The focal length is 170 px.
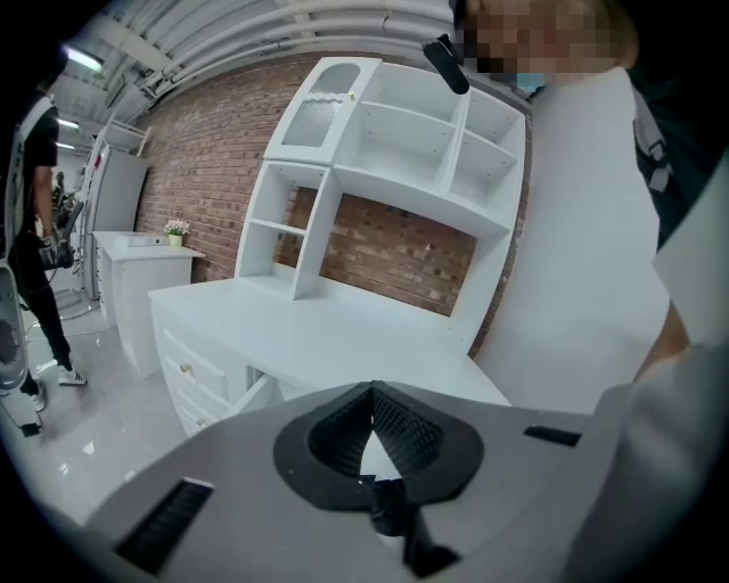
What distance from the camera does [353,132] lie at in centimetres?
56.8

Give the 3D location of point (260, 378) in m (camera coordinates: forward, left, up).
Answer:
(0.288, 0.209, -0.174)

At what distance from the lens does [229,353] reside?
0.276 meters

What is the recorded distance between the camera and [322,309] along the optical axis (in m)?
0.621

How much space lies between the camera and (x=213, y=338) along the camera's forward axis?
10.88 inches

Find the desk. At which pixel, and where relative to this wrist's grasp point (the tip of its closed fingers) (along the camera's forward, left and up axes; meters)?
(343,336), offset (0.369, 0.072, -0.077)

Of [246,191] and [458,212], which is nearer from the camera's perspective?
[458,212]

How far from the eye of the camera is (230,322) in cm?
34.9

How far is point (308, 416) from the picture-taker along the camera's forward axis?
0.063 m

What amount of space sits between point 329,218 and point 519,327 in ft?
3.489

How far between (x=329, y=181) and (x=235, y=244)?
769mm

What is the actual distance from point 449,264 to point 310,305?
70.7 centimetres

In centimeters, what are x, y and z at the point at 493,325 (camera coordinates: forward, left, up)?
(88.4, -76.7, -20.5)

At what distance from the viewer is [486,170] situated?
1.980ft

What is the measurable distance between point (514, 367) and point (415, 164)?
1.105m

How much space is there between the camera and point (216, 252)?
0.918 metres

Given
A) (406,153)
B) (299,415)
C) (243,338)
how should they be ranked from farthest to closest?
(406,153) → (243,338) → (299,415)

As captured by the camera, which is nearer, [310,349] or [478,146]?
[310,349]
